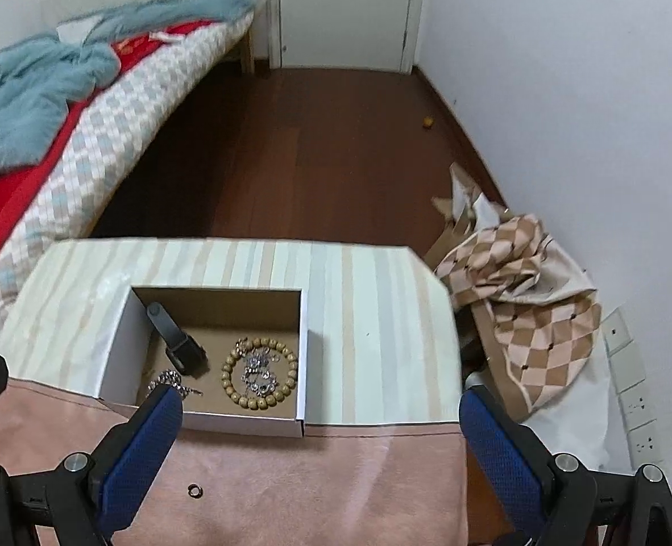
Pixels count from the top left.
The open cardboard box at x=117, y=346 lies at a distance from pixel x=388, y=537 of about 295 mm.
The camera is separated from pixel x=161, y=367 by 320 mm.
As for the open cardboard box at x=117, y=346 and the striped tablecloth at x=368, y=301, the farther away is the striped tablecloth.
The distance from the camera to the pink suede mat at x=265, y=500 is 254 mm.
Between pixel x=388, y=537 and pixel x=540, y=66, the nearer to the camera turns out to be pixel x=388, y=537.
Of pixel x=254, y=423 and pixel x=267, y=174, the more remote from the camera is pixel x=267, y=174.
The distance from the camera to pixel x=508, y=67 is 957 mm.
